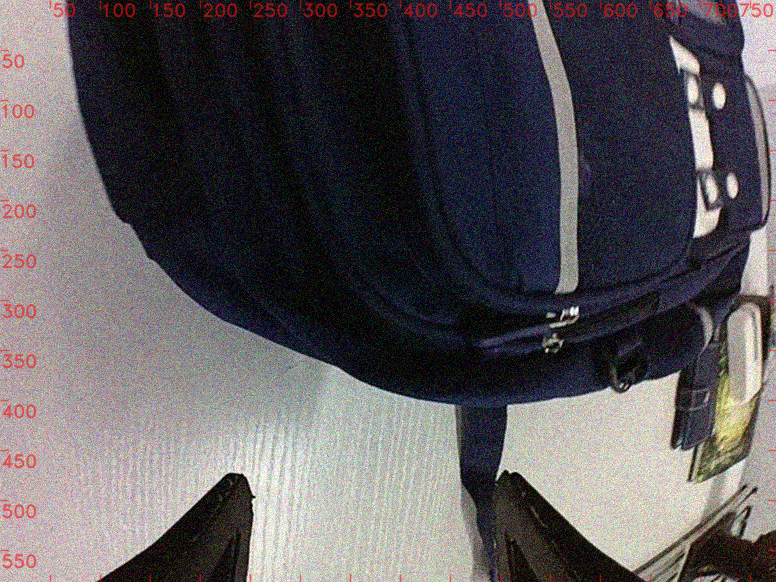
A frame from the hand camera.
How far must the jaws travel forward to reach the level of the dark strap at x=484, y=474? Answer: Approx. 0.077m
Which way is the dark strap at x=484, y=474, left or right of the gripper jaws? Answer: Right
